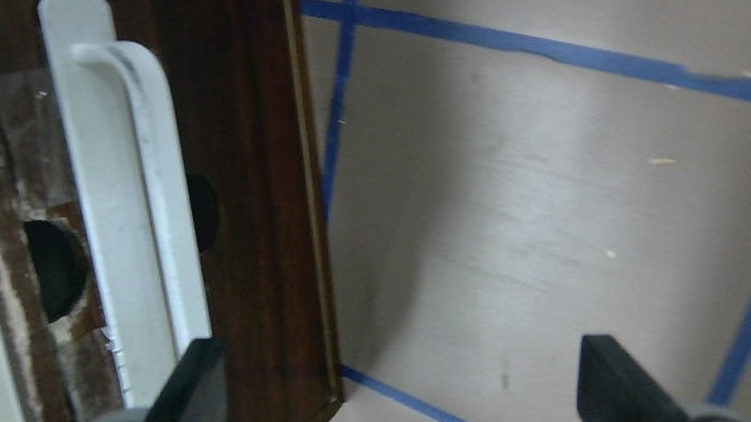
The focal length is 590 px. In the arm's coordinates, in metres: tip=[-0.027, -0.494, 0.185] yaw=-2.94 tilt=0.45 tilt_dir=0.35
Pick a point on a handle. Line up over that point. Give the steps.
Handle: pixel (115, 105)
Going straight down, the gripper lands at: (530, 194)
Gap right in the image ≈ -0.128 m
Gap up in the image ≈ 0.059 m
Image right, in the arm's axes = (cos(yaw), sin(yaw)) = (cos(-2.94), sin(-2.94)) = (-0.980, -0.200)
Image up, in the arm's axes = (-sin(yaw), cos(yaw)) = (0.200, -0.980)
Move = gap right × image right + gap up × image up = -0.128 × (-0.980, -0.200) + 0.059 × (0.200, -0.980) = (0.137, -0.032) m
New position = tip + move = (-0.027, -0.494) + (0.137, -0.032) = (0.110, -0.526) m
Length of the move = √(0.137² + (-0.032)²) = 0.141 m
Lined up before moving (within 0.02 m)? 0.141 ≥ 0.02, so no
